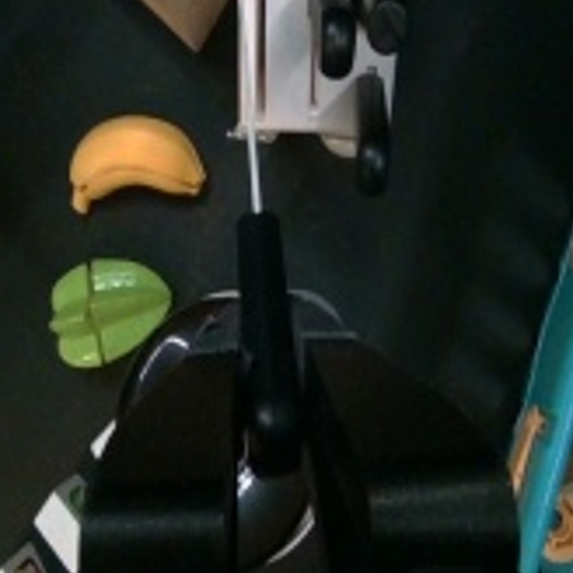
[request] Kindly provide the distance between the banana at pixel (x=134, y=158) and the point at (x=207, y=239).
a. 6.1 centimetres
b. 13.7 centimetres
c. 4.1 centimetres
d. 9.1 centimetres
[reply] a
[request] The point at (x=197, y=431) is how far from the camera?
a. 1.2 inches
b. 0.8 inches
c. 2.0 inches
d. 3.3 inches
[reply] d
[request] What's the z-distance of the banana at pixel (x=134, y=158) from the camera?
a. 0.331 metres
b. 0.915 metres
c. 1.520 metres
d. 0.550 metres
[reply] a
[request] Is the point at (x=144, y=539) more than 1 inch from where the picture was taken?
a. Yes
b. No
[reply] a
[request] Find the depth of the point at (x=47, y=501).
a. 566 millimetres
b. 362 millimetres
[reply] b
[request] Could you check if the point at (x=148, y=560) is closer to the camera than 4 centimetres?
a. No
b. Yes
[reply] a
